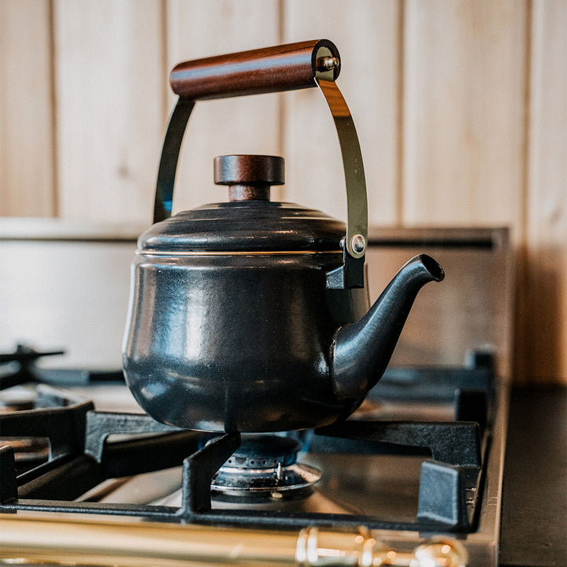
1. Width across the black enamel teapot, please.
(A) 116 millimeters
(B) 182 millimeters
B
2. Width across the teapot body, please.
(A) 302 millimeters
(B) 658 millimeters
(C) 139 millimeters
C
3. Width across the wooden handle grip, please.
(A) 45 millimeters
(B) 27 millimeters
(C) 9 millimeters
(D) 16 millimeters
B
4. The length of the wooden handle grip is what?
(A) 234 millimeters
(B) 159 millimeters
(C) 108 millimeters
C
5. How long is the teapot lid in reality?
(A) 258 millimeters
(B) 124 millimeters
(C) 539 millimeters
B
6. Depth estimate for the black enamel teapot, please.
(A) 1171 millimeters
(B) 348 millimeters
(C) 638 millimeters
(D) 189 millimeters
C
